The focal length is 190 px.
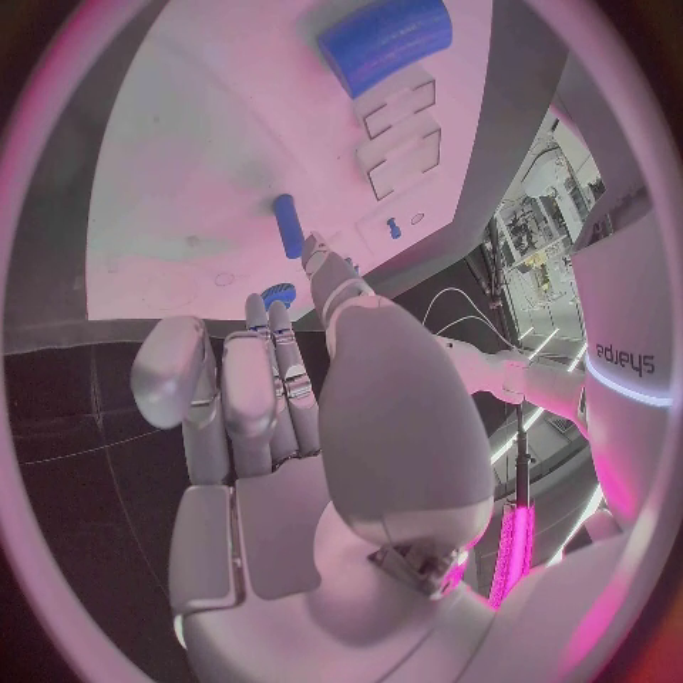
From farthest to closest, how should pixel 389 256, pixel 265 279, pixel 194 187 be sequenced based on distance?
pixel 389 256, pixel 265 279, pixel 194 187

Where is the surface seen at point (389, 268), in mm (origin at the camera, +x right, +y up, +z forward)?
(120, 128, 405)

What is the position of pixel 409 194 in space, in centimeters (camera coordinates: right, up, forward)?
(8.5, 13.4, 18.7)

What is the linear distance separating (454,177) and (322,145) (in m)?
0.19

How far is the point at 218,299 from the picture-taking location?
233mm

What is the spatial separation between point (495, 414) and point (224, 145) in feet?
3.92

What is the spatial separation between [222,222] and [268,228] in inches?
1.71

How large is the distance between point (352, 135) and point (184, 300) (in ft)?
0.77

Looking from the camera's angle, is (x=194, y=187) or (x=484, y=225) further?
(x=484, y=225)

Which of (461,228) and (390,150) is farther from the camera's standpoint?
(461,228)

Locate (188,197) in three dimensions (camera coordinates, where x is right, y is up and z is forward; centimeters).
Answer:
(-9.9, 7.8, 9.5)

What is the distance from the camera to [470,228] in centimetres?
37.1

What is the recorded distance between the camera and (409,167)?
0.13 meters

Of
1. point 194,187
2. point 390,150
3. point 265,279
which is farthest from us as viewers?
point 265,279

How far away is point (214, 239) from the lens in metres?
0.14

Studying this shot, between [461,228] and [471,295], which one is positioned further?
[471,295]

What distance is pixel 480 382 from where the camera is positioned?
0.40 m

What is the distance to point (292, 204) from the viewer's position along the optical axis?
13.5cm

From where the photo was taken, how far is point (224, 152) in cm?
8.4

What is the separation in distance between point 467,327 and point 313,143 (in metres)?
0.77

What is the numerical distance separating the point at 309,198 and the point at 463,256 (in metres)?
0.68

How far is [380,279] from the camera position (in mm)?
453

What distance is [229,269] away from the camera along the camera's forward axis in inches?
7.50
